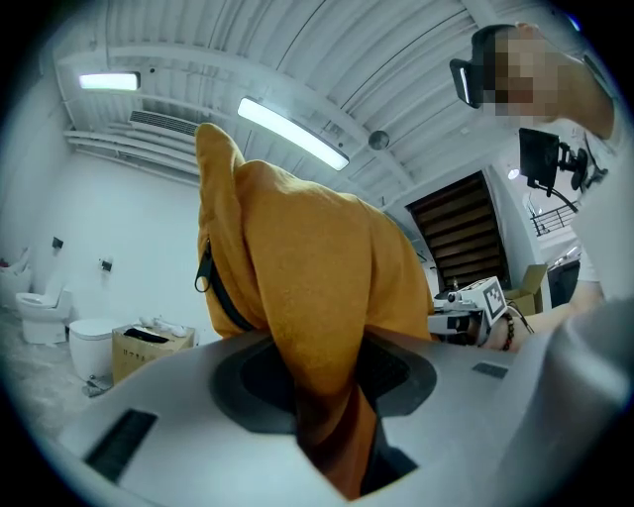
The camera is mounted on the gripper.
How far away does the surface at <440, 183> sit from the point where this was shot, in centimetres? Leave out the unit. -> 156.8
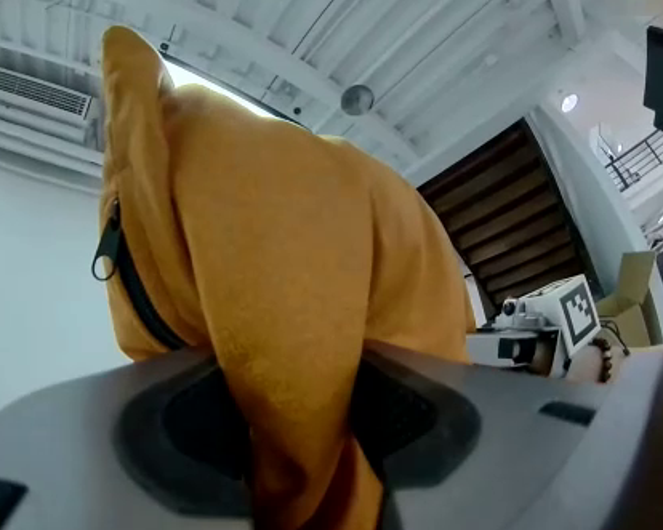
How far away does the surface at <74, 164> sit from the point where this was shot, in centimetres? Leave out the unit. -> 109.7
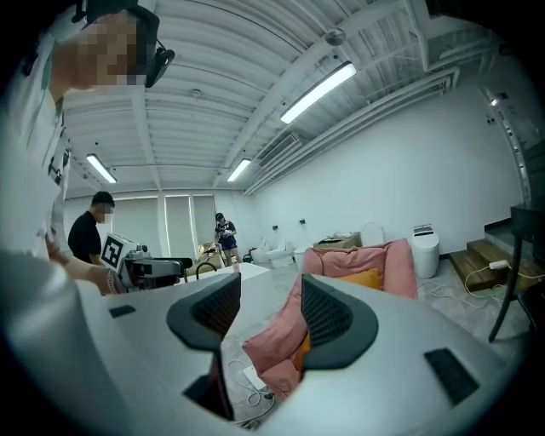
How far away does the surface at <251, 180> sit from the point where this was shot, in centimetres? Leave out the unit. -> 444.1
